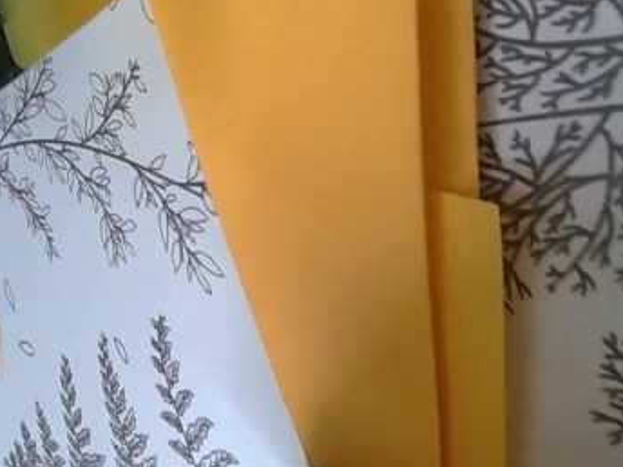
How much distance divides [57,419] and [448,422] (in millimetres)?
101

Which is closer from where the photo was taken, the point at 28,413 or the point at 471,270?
the point at 471,270

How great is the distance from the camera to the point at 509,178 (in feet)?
0.23

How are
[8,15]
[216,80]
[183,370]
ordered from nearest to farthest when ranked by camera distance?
[8,15] → [216,80] → [183,370]

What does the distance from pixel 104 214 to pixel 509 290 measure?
0.244 feet

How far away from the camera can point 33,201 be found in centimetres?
13.7

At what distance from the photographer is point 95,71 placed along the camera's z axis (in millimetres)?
114

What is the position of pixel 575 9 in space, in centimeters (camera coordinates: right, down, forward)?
(2.3, -2.0, 6.3)

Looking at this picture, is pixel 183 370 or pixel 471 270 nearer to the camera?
pixel 471 270

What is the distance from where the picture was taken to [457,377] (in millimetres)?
78

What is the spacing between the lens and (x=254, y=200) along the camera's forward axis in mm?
92

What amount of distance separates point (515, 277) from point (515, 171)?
0.035 feet

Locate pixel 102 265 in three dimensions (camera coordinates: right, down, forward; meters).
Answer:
(-0.037, 0.006, 0.125)

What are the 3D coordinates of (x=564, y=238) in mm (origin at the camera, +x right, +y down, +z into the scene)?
(24, 0, 68)

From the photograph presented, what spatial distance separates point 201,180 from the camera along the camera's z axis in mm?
102

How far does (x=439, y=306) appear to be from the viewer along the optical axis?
0.254 ft

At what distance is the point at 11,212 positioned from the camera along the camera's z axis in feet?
0.47

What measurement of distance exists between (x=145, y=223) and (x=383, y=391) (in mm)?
50

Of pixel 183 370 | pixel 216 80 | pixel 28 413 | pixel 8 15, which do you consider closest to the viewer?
pixel 8 15

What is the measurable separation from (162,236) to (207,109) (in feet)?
0.08

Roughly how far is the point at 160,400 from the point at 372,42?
0.245 ft

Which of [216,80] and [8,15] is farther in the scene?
[216,80]

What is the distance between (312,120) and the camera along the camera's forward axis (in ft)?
0.27
